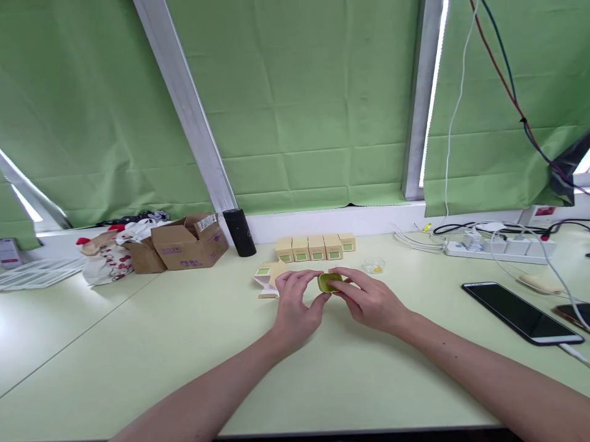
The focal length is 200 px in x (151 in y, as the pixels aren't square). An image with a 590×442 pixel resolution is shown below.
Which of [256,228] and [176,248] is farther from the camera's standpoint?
[256,228]

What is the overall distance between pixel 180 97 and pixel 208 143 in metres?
0.178

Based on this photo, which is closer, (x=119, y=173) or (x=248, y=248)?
(x=248, y=248)

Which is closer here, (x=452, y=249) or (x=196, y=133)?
(x=452, y=249)

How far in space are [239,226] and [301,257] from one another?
246 millimetres

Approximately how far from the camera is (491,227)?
2.304ft

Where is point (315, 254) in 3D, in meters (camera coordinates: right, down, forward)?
(0.065, 0.141, 0.624)

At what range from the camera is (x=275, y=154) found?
0.730 metres

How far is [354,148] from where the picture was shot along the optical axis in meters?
0.709

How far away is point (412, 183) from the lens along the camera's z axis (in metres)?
0.751

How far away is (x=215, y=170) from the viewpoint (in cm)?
74.6

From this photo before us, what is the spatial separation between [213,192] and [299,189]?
34.1 centimetres

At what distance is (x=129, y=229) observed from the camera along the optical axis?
2.296 ft

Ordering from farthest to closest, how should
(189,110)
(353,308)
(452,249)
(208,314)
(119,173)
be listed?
(119,173) > (189,110) > (452,249) > (208,314) > (353,308)

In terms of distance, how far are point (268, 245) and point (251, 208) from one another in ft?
0.773

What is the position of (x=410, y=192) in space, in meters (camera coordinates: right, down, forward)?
(0.468, -0.154, 0.769)

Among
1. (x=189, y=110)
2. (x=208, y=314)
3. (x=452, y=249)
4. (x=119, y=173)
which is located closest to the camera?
(x=208, y=314)

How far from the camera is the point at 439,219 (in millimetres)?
739

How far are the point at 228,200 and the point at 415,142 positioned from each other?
2.467 ft

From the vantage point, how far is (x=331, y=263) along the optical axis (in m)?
0.586

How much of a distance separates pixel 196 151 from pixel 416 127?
0.771 metres

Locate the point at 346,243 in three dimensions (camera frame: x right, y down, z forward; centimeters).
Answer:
(17.4, 9.9, 65.0)

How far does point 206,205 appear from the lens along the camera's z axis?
868 mm
